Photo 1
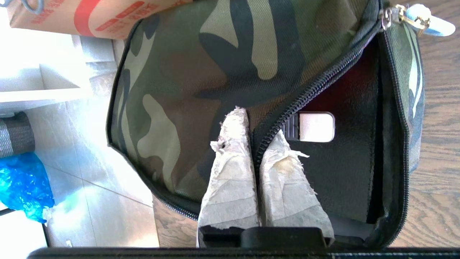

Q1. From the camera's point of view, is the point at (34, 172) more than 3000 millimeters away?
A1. No.

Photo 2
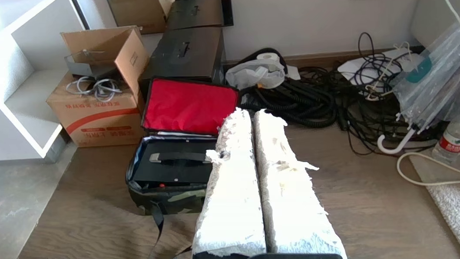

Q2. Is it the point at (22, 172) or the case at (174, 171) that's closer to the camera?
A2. case at (174, 171)

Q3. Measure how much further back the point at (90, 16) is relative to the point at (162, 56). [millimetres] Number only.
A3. 162

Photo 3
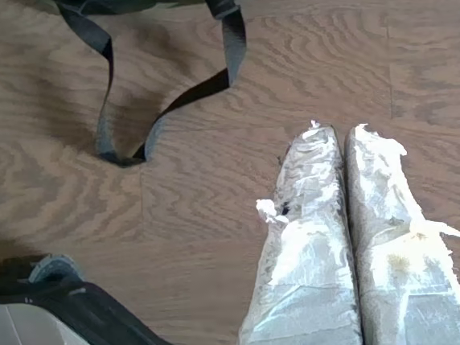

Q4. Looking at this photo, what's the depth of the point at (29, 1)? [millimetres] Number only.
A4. 679

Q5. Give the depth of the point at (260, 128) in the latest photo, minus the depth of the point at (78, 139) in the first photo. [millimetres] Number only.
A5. -419

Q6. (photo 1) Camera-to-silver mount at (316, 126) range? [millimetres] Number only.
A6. 184

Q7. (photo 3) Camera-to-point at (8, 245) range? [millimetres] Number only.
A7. 682

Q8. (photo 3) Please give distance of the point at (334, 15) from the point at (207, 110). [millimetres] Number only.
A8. 187

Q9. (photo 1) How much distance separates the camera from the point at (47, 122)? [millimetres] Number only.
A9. 1328

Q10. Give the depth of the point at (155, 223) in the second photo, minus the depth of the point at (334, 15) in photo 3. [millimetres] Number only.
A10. 229

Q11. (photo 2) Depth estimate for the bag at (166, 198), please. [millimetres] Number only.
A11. 736

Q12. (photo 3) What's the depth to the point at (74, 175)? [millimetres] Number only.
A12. 665

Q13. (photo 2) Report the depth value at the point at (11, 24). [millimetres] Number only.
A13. 842

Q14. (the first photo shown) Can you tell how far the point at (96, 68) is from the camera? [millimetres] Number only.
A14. 622

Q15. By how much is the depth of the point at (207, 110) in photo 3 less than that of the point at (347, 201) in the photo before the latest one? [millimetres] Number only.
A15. 193

